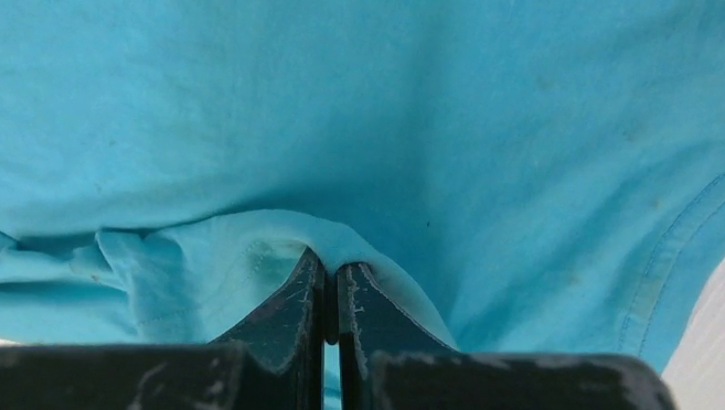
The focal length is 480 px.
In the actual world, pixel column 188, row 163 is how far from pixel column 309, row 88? 6 centimetres
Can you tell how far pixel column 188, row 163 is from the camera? 19 centimetres
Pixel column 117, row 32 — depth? 17 centimetres
